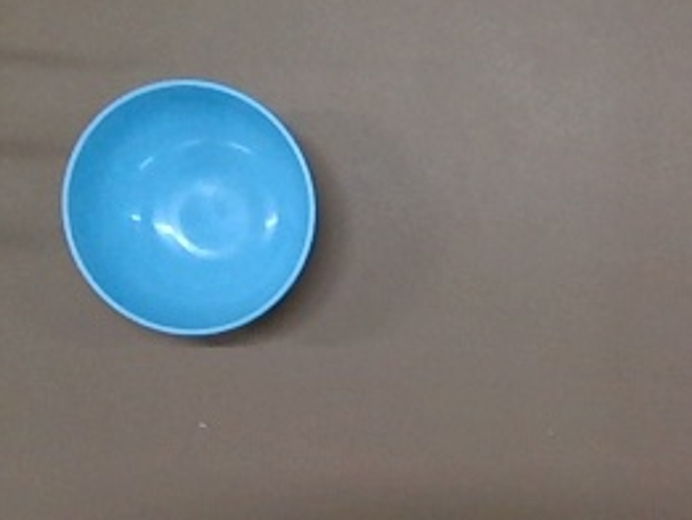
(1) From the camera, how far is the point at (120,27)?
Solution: Around 0.628 meters.
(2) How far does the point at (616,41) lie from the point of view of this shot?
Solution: Around 0.591 meters.
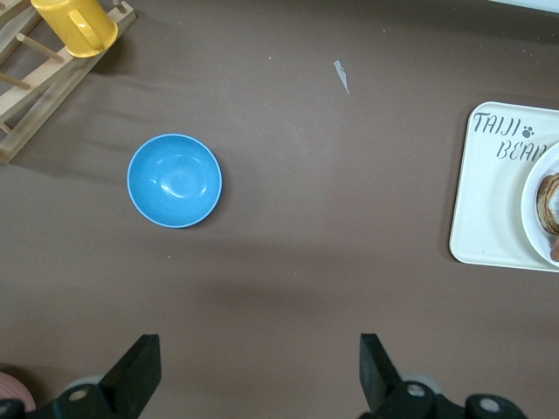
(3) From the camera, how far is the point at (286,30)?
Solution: Around 0.518 meters.
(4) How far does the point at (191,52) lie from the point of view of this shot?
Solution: Around 0.515 meters.
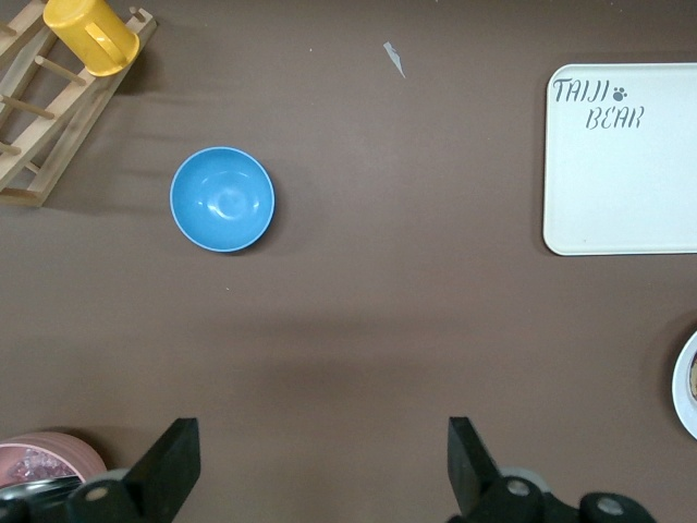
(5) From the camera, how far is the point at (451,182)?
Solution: Around 0.597 meters.
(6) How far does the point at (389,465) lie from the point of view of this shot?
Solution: Around 0.637 meters.
